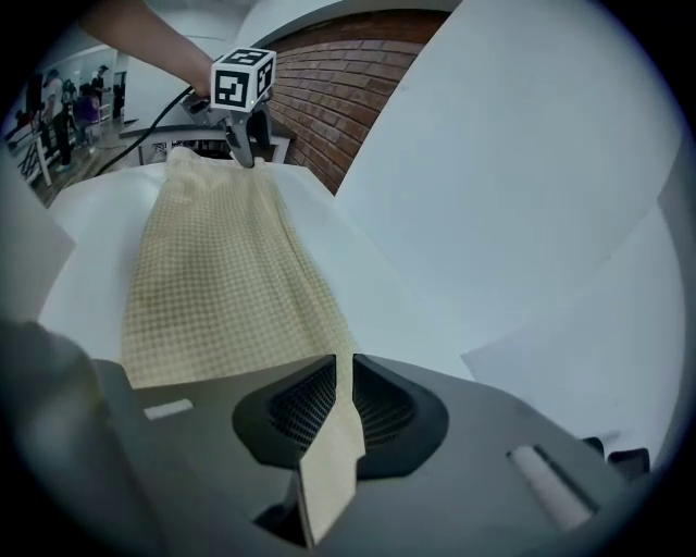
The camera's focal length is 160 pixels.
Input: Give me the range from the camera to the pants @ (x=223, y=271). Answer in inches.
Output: 5.7 in
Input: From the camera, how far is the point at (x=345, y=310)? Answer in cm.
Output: 19.4 cm
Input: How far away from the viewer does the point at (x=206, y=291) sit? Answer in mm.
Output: 125 mm
